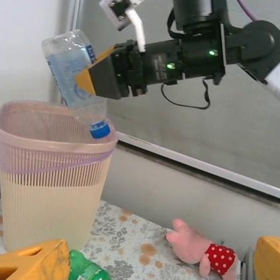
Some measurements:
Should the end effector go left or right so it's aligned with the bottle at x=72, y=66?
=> To reach the bottle at x=72, y=66, the hand has to go left.
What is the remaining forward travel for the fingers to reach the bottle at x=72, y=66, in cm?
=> Counting only the direction the gripper points, the bottle at x=72, y=66 is ahead of the jaw tips by 30.4 cm.
